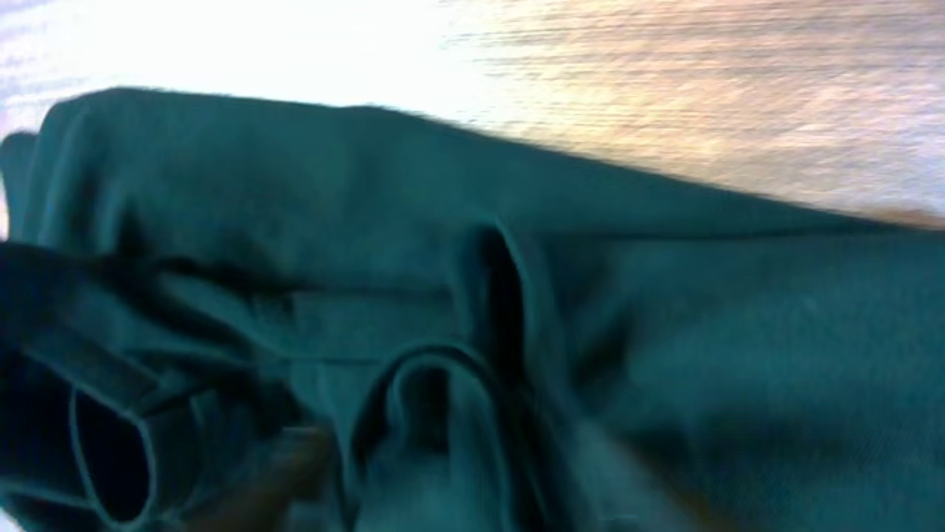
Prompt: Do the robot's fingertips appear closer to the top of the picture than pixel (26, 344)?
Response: no

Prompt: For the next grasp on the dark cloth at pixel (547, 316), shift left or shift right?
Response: right

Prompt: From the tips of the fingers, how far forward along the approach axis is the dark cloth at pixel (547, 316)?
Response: 6.2 centimeters

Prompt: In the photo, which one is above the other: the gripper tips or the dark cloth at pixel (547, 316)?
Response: the dark cloth at pixel (547, 316)

